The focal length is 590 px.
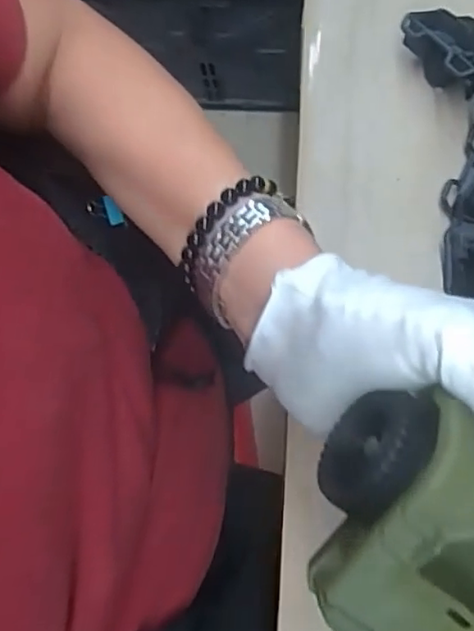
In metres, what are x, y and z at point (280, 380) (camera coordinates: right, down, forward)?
(0.019, 0.025, 0.242)

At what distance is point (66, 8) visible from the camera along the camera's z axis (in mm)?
317

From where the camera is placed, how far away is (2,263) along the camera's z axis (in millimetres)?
246

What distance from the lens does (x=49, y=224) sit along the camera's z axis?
282 millimetres

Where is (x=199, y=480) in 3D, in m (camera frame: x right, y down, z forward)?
(-0.019, 0.098, 0.389)

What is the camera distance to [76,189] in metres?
0.356

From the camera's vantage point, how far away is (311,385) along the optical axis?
22.8cm

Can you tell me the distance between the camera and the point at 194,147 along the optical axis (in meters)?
0.286

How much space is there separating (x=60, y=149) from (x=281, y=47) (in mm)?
779

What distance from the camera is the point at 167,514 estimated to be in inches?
14.17

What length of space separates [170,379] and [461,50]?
274 millimetres

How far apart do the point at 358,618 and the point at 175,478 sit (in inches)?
7.73

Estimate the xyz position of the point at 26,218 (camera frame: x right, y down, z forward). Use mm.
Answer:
(-88, -44, 268)

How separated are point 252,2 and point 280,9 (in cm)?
4.9

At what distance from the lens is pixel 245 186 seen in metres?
0.259

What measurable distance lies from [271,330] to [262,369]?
2.0 cm

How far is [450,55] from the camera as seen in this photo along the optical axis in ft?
1.103

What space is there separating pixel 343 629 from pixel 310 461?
0.490 feet
